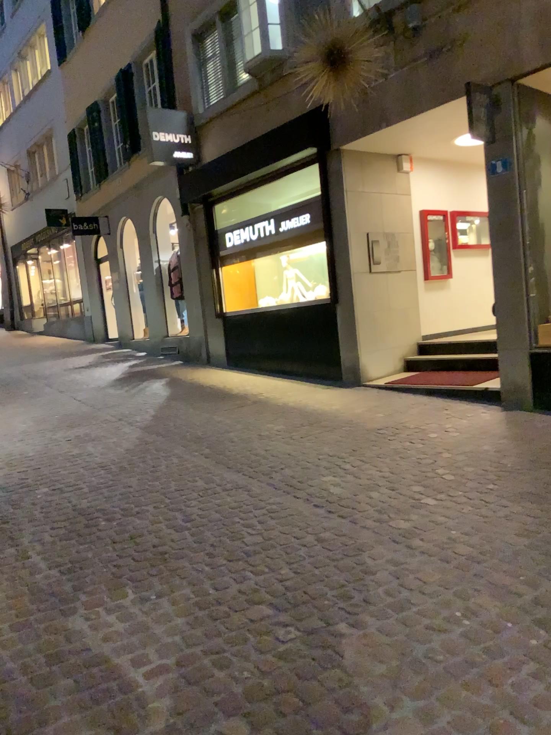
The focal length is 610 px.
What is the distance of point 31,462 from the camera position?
4.98 metres

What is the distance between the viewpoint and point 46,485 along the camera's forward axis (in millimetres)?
4402

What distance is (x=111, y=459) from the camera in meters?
4.97

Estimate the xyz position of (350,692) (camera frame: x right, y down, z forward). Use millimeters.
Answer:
(262, 1146, 2090)

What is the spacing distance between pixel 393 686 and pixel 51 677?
48.7 inches

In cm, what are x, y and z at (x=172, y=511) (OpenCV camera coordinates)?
(-64, 96, 383)

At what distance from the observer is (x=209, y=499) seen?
4008 mm

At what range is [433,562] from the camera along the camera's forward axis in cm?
300

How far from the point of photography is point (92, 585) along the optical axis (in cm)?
291

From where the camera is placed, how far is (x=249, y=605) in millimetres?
2660

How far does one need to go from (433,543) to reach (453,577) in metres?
0.37

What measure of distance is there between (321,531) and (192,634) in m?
1.16

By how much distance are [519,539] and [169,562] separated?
1.83m

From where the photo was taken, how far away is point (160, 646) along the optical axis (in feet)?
7.86

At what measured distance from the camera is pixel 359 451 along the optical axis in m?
4.87

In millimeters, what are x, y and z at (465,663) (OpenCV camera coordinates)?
(700, 1114, 2225)
